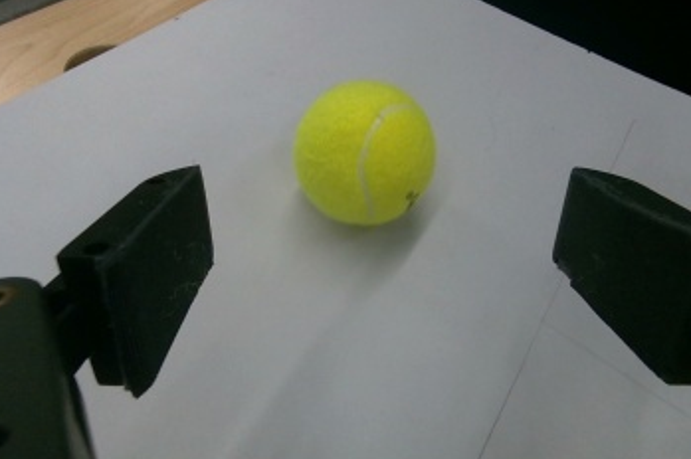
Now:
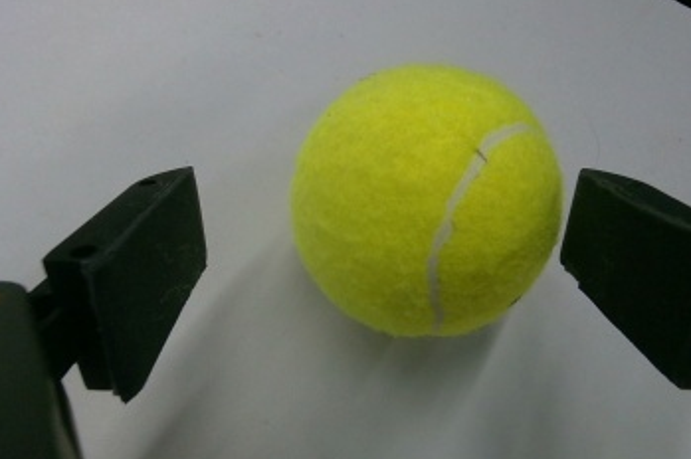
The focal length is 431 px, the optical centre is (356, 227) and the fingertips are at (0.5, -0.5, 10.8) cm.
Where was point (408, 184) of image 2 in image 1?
[347, 131]
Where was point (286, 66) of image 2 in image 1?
[287, 92]
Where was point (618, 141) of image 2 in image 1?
[509, 131]
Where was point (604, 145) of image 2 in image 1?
[499, 133]
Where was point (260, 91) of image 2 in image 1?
[271, 108]
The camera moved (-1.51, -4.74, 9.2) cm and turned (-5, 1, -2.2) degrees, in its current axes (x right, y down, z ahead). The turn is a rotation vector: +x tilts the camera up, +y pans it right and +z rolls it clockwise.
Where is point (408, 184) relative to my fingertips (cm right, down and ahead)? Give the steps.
Match in image 1: (347, 131)
Lens distortion: small
With the camera's turn undone = (347, 131) rotated by (5, -1, 2.2) degrees = (344, 90)
Disparity in y = 90 − 184 = -94 px
Pixels from centre = 90 − 227 = -137 px
Depth = (focal length × move down − pixels from centre × move ahead) ÷ disparity = (431 × (-4.74) − (-137) × 9.2) ÷ (-94) = (-2042.94 − (-1260.4)) ÷ (-94) = -782.54 ÷ (-94) = 8.3 cm
Right of the camera = (x − centre x) × depth ÷ focal length = (408 − 356) × 8.3 ÷ 431 = 1.0 cm
Down from the camera = (y − centre y) × depth ÷ focal length = (184 − 227) × 8.3 ÷ 431 = -0.8 cm
From the fingertips = (right, down, depth) − fingertips = (1.0, -0.8, 8.3) − (0.5, -0.5, 10.8) = (0.5, -0.3, -2.5) cm
Would the fingertips close on that exact spot? maybe
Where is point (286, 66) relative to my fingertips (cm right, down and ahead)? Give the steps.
Match in image 1: (287, 92)
Lens distortion: small
With the camera's turn undone = (287, 92) rotated by (5, -1, 2.2) degrees = (283, 46)
Disparity in y = 46 − 66 = -20 px
Pixels from centre = 46 − 227 = -181 px
Depth = (focal length × move down − pixels from centre × move ahead) ÷ disparity = (431 × (-4.74) − (-181) × 9.2) ÷ (-20) = (-2042.94 − (-1665.2)) ÷ (-20) = -377.74 ÷ (-20) = 18.9 cm
Right of the camera = (x − centre x) × depth ÷ focal length = (286 − 356) × 18.9 ÷ 431 = -3.1 cm
Down from the camera = (y − centre y) × depth ÷ focal length = (66 − 227) × 18.9 ÷ 431 = -7.1 cm
From the fingertips = (right, down, depth) − fingertips = (-3.1, -7.1, 18.9) − (0.5, -0.5, 10.8) = (-3.6, -6.6, 8.1) cm
Would the fingertips close on that exact spot? no
